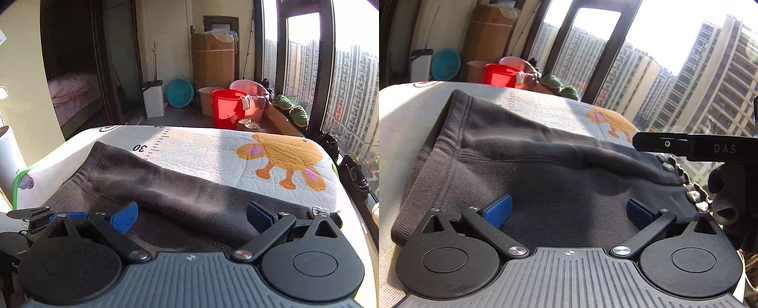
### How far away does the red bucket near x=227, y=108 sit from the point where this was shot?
1.38 m

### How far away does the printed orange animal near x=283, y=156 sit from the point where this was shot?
0.32 m

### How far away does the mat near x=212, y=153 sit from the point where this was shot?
0.34 m

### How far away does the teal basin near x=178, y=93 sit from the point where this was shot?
2.06 m

